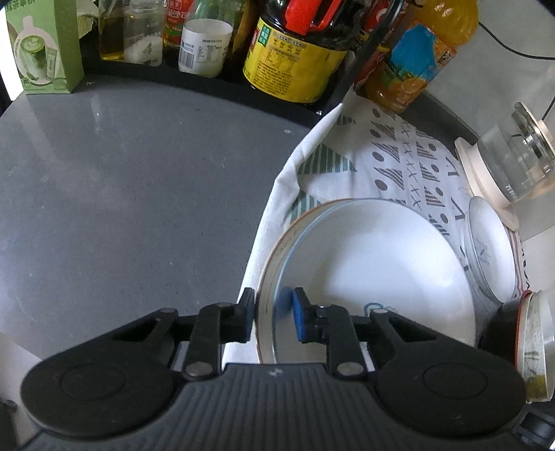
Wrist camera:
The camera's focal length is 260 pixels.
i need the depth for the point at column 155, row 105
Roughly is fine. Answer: I'd estimate 0.23 m.
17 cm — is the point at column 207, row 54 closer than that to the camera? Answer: No.
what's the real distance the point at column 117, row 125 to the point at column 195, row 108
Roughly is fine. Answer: 0.08 m
